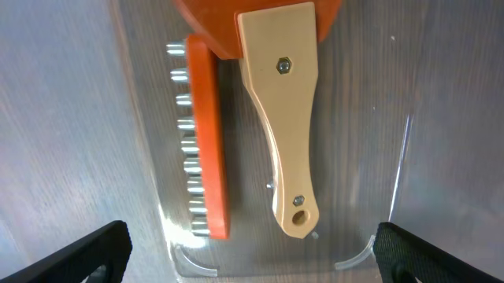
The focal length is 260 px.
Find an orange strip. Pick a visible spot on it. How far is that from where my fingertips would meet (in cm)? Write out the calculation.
Where the fingertips would meet: at (249, 234), depth ≈ 9.5 cm
Orange strip: at (201, 62), depth ≈ 11.7 cm
Forward = object depth - fingertip depth = 11.7 - 9.5 = 2.2 cm
Right of the fingertips ≈ -2.2 cm
Down from the fingertips ≈ -7.1 cm
Distance = √(forward² + right² + down²) = √(2.2² + (-2.2)² + (-7.1)²) = 7.8 cm
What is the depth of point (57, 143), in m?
0.158
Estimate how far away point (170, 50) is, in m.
0.141
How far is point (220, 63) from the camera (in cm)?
14.3
